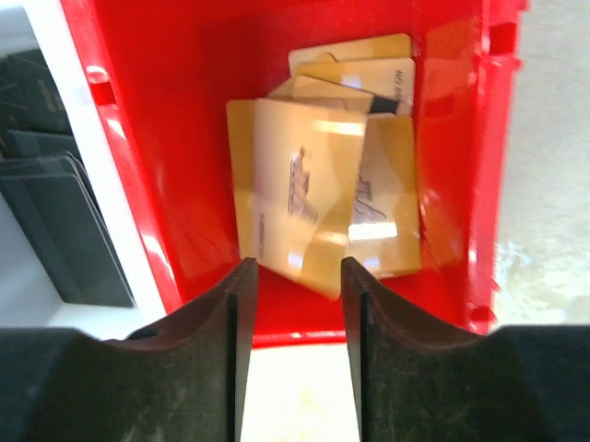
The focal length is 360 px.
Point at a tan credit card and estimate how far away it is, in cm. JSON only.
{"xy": [388, 46], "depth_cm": 15.7}
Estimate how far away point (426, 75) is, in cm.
15.1
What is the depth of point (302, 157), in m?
0.162
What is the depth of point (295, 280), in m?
0.195
